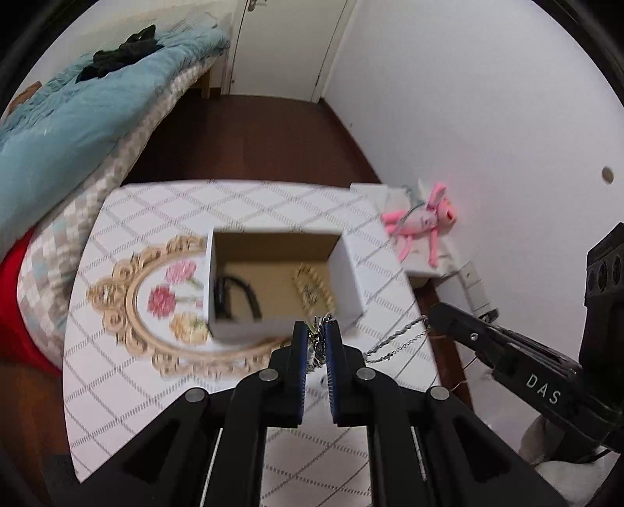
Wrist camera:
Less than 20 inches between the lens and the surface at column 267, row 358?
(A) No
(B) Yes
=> B
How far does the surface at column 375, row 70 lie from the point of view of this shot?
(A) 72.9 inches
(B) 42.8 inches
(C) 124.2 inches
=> B
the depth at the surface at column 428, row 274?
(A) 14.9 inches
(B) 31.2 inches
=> B
